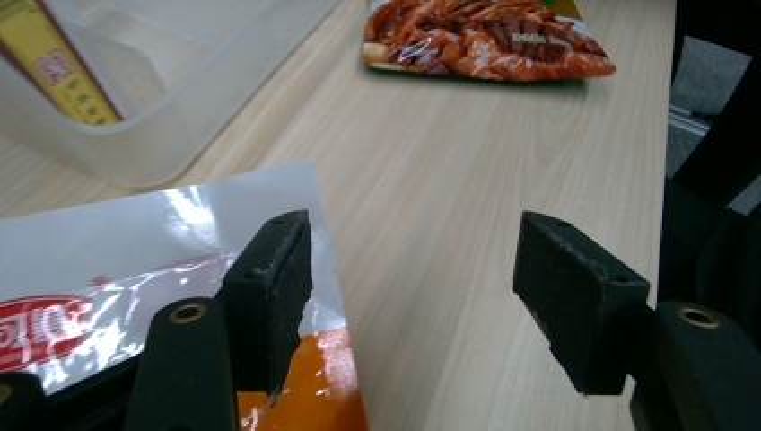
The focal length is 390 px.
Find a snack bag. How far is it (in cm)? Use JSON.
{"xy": [485, 36], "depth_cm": 24.5}
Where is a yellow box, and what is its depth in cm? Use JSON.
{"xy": [56, 74], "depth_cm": 15.2}
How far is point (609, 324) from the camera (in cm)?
7.1
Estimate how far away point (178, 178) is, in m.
0.195
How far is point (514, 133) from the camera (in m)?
0.232
